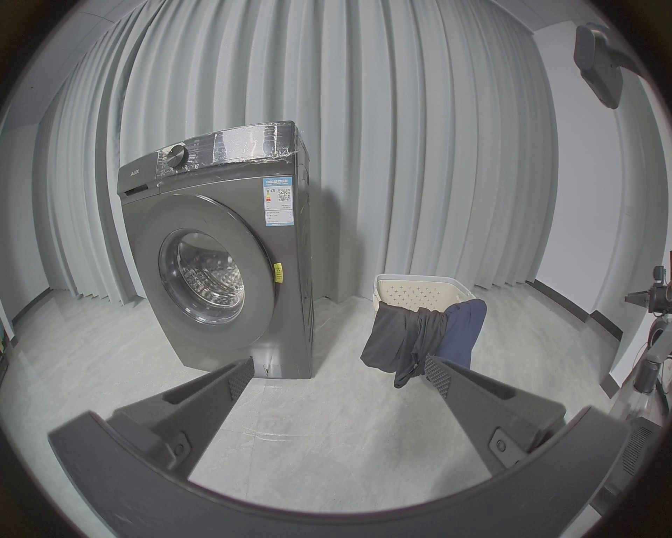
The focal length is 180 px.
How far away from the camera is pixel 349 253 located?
106.5 cm

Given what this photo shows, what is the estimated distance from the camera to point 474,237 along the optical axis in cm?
110.2

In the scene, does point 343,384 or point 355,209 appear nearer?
point 343,384

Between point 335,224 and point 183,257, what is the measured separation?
71.6 centimetres

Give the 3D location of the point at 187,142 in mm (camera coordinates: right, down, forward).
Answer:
(-355, -304, 306)

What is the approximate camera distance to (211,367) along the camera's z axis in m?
0.603

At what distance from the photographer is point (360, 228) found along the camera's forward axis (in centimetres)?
104.9

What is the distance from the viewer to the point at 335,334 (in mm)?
908

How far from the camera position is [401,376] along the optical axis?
54.1 cm

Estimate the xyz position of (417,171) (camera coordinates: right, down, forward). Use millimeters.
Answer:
(438, -516, 854)

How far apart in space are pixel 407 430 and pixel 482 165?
1.504 metres

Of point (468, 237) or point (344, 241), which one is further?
point (468, 237)

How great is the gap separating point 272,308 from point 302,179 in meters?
0.354

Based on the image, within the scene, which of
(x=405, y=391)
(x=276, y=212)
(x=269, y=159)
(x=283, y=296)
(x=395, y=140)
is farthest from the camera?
(x=395, y=140)

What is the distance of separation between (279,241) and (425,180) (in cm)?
96.8

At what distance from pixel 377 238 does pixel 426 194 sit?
1.355 ft

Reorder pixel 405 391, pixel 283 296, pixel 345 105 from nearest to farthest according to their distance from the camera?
pixel 283 296
pixel 405 391
pixel 345 105

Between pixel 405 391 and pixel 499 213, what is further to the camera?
pixel 499 213

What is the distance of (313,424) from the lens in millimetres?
489

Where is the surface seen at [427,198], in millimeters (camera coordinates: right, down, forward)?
(555, -422, 981)

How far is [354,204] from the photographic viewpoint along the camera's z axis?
973 mm

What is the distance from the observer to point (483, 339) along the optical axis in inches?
31.37

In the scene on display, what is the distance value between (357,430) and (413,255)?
1.012 meters
